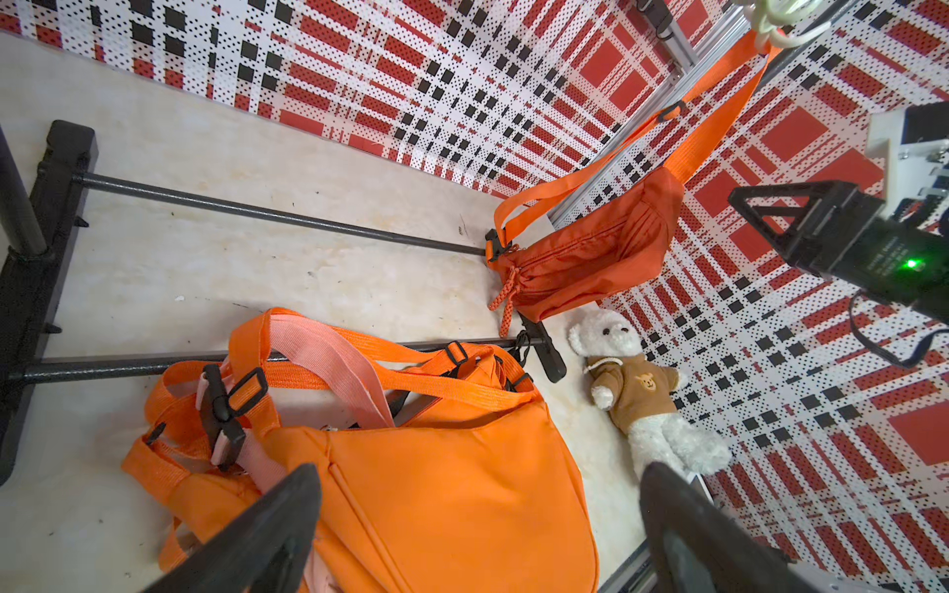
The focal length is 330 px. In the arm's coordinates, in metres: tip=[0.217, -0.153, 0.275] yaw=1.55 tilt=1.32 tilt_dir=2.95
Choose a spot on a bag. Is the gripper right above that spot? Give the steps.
Bag: pixel (456, 505)
Where the gripper would land: (316, 574)
Error right in the picture ≈ 0.087 m
Error up in the picture ≈ 0.045 m
Picture right, in the arm's axes = (cos(yaw), sin(yaw)) = (cos(1.55), sin(1.55)) = (0.021, 1.000)
Picture up, in the arm's axes = (-sin(yaw), cos(yaw)) = (-1.000, 0.021)
Move = error right × picture right + error up × picture up = 0.087 × (0.021, 1.000) + 0.045 × (-1.000, 0.021) = (-0.043, 0.088) m
Target = tip + move = (0.217, -0.153) + (-0.043, 0.088) = (0.174, -0.065) m
Distance to move = √((-0.043)² + 0.088²) = 0.098 m
Lined up (within 0.02 m)? 0.098 ≥ 0.02, so no
